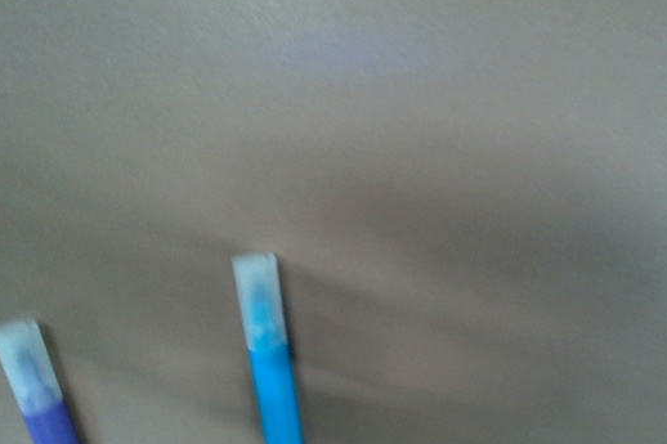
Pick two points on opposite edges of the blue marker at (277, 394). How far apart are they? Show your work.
Actual span ≈ 1.6 cm
Endpoints: (257, 398), (296, 392)
Span in pixels = √((296 - 257)² + (398 - 392)²) = 39 px
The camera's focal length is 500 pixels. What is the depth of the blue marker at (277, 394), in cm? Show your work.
Depth = focal length · actual span / span in pixels = 500 · 1.6 / 39 = 20.5 cm
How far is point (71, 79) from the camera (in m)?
0.164
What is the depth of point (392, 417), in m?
0.212
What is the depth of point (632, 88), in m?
0.160
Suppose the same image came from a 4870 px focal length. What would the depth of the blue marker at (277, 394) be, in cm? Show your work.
Depth = focal length · actual span / span in pixels = 4870 · 1.6 / 39 = 199.8 cm
